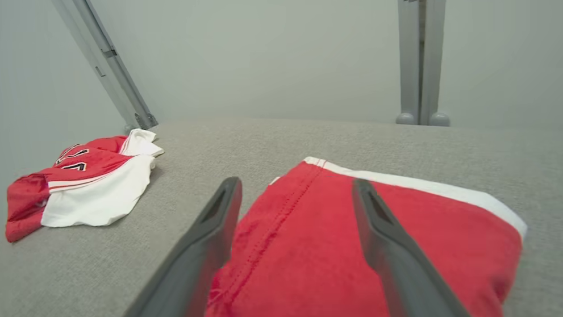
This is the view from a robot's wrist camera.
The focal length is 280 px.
distance camera to the spot at (116,48) (inches) = 40
measured depth of the spot at (265,70) (inches) = 30
the spot at (503,54) distance from lens (inches) = 19
